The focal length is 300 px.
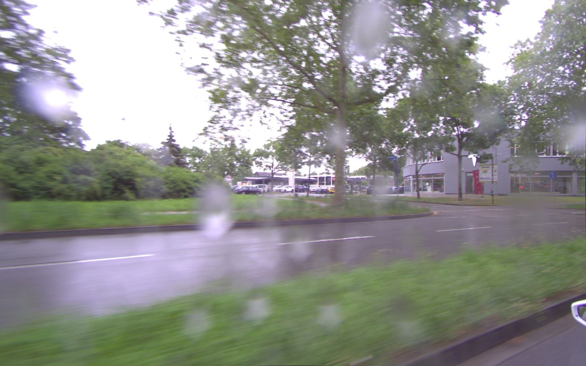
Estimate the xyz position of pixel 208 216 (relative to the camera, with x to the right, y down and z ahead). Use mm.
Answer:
(-2780, 951, 9673)

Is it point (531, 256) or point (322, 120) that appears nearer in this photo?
point (531, 256)

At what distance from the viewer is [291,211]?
447 inches

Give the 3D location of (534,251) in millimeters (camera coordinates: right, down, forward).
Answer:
(3900, 1032, 4892)

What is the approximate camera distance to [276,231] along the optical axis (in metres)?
10.9

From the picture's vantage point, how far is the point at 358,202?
13973 mm

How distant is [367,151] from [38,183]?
35.1 metres

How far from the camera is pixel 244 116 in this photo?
20.0 meters

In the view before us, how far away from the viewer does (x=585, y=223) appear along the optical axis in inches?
302

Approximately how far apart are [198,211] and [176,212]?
71 cm

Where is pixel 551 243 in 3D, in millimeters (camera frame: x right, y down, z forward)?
(4771, 1037, 5583)

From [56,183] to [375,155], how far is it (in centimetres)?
3613

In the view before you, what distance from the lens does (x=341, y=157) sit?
47.0 feet

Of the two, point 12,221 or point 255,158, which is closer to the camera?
point 12,221

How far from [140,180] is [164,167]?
3574mm

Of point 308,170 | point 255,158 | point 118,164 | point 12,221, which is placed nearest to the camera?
point 12,221

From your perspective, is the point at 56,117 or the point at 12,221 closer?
the point at 12,221

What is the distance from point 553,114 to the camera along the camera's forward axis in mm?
27321

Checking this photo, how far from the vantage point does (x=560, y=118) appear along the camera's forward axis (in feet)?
88.5

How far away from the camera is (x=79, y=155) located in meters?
20.7

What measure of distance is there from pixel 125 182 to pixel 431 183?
138ft

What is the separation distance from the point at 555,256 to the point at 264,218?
302 inches

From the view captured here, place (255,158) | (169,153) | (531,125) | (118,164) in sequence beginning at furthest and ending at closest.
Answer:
(255,158) > (169,153) > (531,125) > (118,164)
